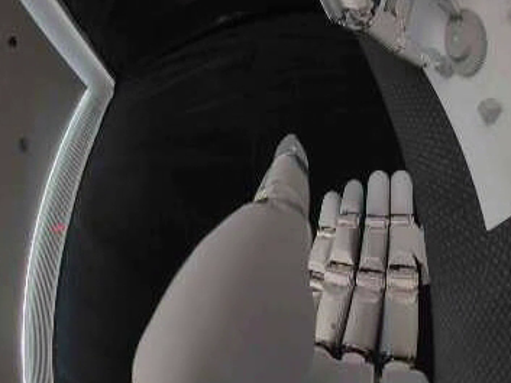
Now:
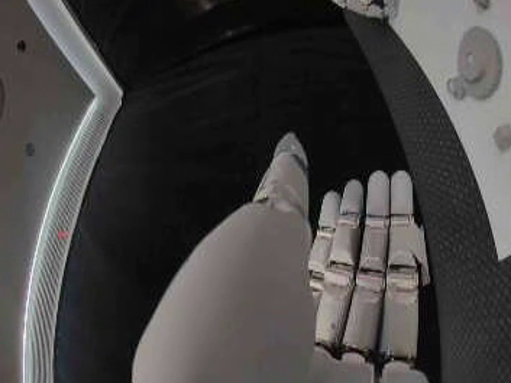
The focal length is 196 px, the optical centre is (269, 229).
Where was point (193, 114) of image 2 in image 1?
[187, 101]
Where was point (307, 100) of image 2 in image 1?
[301, 85]
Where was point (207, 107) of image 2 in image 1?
[201, 94]
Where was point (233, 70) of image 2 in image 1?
[227, 56]
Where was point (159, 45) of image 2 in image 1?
[152, 33]
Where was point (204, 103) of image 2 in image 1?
[198, 89]
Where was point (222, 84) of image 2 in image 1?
[215, 70]
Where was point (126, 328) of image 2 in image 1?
[125, 317]
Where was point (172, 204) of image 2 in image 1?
[168, 191]
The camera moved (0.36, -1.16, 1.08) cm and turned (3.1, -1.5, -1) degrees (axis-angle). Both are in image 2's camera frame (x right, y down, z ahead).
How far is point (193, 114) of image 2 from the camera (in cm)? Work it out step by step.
Same point in image 1: (187, 101)
Lens distortion: too large to triangulate
Depth ≈ 100.5 cm
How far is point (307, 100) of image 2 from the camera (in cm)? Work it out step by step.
Same point in image 1: (301, 85)
Lens distortion: too large to triangulate
Depth ≈ 82.0 cm
